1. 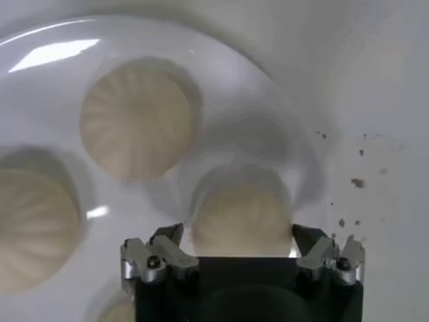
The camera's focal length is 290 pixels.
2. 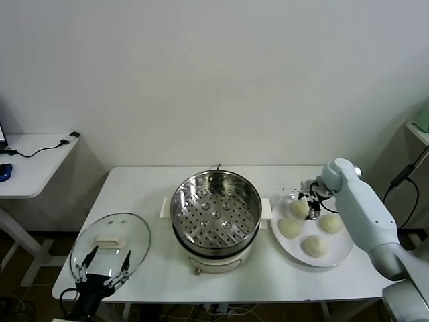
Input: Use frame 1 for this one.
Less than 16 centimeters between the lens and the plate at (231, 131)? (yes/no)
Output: no
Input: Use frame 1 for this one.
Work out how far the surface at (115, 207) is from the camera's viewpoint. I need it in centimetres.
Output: 22.4 centimeters
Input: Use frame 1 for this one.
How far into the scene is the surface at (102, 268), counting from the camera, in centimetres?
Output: 22.3 centimeters
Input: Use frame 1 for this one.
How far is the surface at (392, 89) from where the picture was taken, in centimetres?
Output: 27.7 centimeters
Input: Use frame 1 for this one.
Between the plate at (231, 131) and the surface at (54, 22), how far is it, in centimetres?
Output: 14.7 centimeters
